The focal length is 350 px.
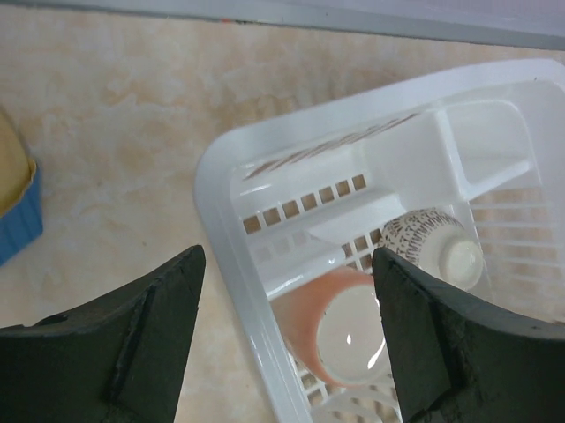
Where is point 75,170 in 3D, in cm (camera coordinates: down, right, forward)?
(-3.2, -16.3, 26.4)

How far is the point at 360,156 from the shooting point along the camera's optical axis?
1.125 ft

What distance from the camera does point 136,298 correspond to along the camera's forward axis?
0.09m

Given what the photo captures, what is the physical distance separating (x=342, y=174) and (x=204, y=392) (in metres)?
0.24

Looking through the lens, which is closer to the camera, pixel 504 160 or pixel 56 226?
pixel 56 226

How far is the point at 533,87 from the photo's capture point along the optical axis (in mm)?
257

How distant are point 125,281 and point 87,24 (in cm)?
20.6

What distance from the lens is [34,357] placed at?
52 millimetres

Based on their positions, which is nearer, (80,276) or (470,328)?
(470,328)

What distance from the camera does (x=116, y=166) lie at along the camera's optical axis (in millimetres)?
274

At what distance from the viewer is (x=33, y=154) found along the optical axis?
0.25m

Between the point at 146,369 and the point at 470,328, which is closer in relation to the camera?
the point at 470,328

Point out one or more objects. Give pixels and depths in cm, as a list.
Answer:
- cup (340, 326): 23.6 cm

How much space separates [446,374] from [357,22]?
38.6cm

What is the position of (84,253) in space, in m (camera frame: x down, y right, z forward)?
(0.032, -0.158, 0.266)

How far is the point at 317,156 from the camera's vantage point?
324mm

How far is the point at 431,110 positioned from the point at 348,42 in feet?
0.48

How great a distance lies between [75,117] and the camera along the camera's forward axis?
0.866ft
